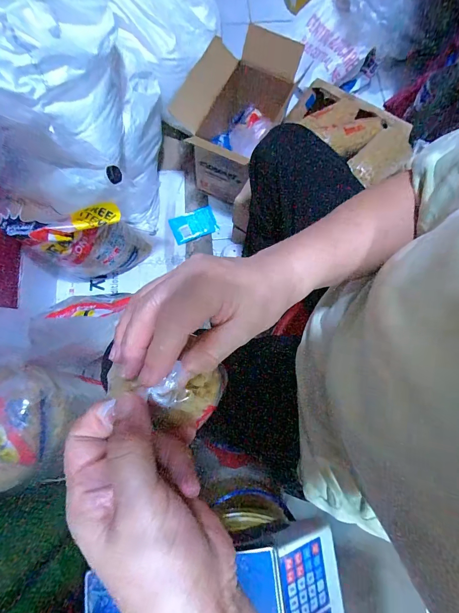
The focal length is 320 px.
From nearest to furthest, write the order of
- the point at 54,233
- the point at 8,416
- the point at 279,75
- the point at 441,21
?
the point at 8,416
the point at 54,233
the point at 279,75
the point at 441,21

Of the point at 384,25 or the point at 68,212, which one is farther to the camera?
the point at 384,25

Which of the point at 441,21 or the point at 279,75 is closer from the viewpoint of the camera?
the point at 279,75

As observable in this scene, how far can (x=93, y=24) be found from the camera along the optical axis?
0.548m

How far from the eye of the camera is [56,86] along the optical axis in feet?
1.669

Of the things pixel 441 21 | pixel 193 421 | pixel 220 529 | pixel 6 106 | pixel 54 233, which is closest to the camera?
pixel 220 529

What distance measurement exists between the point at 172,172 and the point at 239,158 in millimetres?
289

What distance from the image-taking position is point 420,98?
81.6cm

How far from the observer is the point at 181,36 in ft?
2.460

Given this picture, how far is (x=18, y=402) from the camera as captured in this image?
43.4cm

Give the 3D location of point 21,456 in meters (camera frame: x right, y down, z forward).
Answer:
(-0.286, 0.206, 0.436)

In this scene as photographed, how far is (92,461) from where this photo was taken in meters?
0.169

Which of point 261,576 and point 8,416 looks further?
point 261,576

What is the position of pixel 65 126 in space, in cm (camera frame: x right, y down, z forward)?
(-28.5, -31.2, 55.1)

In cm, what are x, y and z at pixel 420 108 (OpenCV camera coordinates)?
(50.2, -52.1, 83.3)

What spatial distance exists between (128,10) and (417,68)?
839 mm

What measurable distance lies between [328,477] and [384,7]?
112.9 centimetres

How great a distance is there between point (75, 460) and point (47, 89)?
583 mm

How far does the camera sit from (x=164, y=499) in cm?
14.6

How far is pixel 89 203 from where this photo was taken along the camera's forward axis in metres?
0.611

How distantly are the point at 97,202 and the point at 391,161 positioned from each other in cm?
60.2

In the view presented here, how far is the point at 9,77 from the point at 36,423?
51.9cm

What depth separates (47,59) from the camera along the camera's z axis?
484 millimetres
